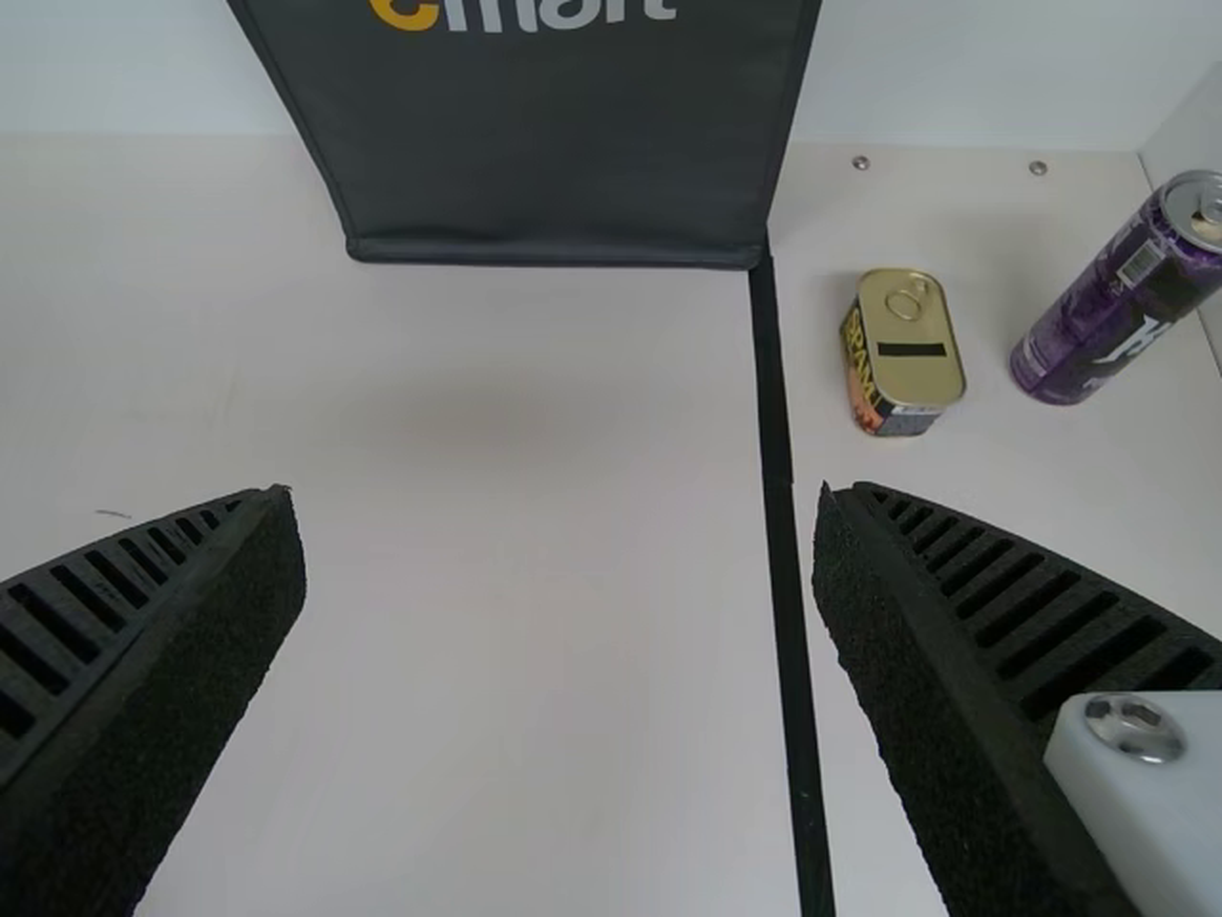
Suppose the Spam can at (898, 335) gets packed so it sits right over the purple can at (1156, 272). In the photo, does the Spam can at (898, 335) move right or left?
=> right
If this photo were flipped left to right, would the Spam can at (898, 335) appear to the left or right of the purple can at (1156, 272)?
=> right
